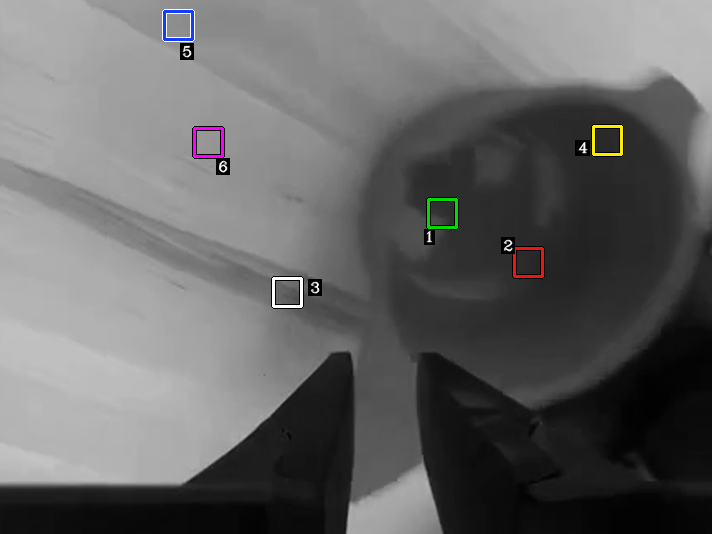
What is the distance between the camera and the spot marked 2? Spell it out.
seven inches
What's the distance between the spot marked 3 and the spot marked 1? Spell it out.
two inches
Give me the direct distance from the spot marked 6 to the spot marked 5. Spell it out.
one inch
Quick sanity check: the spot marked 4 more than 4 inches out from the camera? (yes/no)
yes
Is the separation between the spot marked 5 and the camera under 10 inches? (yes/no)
yes
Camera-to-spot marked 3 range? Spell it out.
seven inches
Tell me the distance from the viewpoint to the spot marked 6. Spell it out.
six inches
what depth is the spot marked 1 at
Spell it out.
six inches
